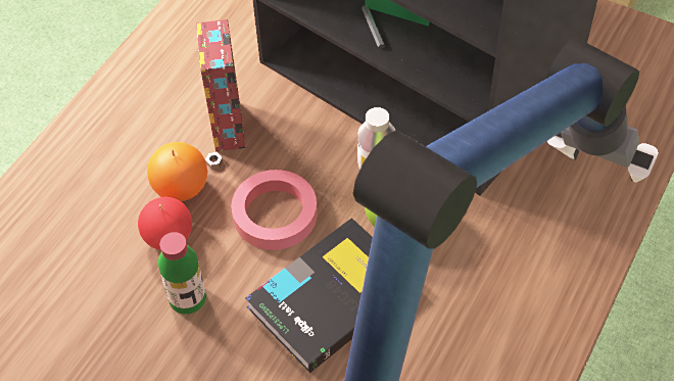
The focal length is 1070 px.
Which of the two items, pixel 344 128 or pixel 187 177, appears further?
pixel 344 128

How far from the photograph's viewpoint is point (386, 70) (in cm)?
135.6

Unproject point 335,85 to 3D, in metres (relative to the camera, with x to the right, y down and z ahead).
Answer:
(-0.002, -0.150, 1.516)

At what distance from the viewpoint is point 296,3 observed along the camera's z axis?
56.20 inches

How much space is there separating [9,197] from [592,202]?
771 millimetres

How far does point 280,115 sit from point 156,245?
10.87 inches

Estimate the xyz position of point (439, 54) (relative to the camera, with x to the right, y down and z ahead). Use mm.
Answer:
(132, -175, 1369)

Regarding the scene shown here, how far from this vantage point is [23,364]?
128.1cm

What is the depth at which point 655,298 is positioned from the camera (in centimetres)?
233.1

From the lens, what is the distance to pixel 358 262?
1327 mm

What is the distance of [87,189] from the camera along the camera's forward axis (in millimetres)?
1428

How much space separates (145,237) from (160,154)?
0.365 feet

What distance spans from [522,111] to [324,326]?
1.847 feet

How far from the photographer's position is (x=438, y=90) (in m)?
1.334

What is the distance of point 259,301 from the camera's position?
1.297 metres
